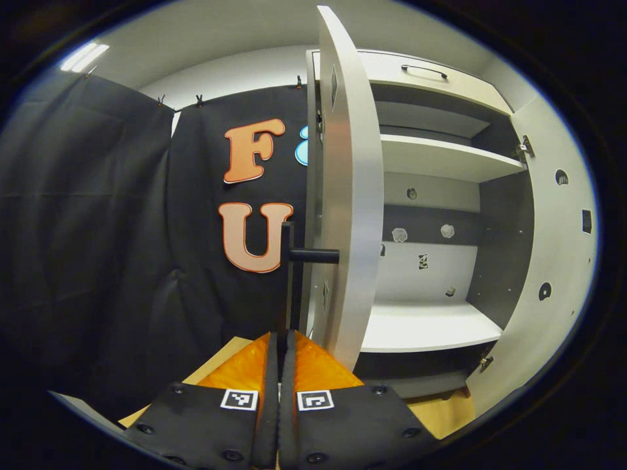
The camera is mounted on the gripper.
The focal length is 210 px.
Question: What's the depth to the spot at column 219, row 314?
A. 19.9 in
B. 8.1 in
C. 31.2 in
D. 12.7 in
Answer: A

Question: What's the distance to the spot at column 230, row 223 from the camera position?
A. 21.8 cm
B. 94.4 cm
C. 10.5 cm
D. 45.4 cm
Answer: D

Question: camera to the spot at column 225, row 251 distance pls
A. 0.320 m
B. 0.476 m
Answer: B

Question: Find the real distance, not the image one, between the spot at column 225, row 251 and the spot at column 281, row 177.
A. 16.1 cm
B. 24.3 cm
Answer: B

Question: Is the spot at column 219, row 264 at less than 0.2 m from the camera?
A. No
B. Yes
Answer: A

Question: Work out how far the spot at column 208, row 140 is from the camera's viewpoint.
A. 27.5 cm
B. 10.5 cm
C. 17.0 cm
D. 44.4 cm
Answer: D

